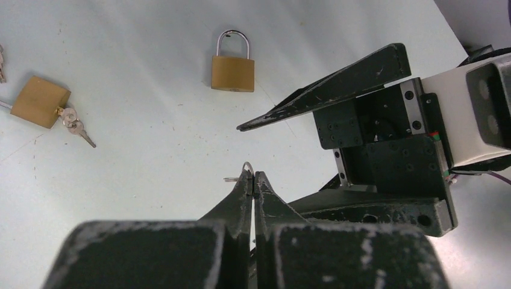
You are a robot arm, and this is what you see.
Operator: After a horizontal flip of the picture, would the key at (x=75, y=129) sit further to the right or left than the padlock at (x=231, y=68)?
Robot: Right.
Operator: Seen from the camera, in which direction would pushing the key at (x=75, y=129) sideways never bring it nearer to the padlock: left or right?
Robot: Left.
